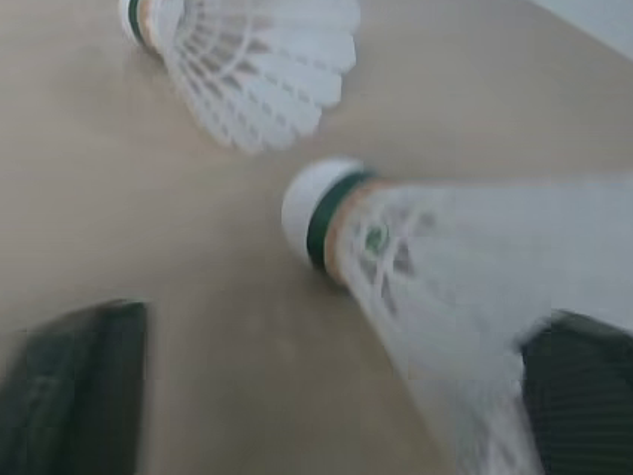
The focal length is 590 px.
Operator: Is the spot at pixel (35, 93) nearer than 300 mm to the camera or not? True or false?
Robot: true
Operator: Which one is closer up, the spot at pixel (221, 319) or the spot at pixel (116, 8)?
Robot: the spot at pixel (221, 319)
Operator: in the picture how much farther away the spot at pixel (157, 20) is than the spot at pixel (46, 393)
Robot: 108 mm
